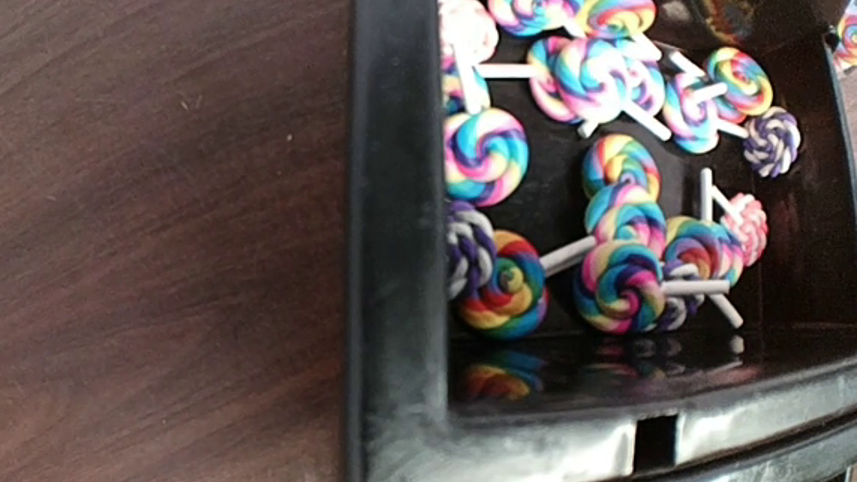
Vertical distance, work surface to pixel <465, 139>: 7.2 cm
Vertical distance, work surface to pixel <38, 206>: 0.0 cm
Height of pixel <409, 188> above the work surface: 14.0 cm
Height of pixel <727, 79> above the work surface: 6.3 cm
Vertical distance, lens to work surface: 18.8 cm
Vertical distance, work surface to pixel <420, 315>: 14.2 cm
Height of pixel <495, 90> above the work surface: 5.6 cm
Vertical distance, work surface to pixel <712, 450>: 14.1 cm
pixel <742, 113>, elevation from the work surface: 6.1 cm
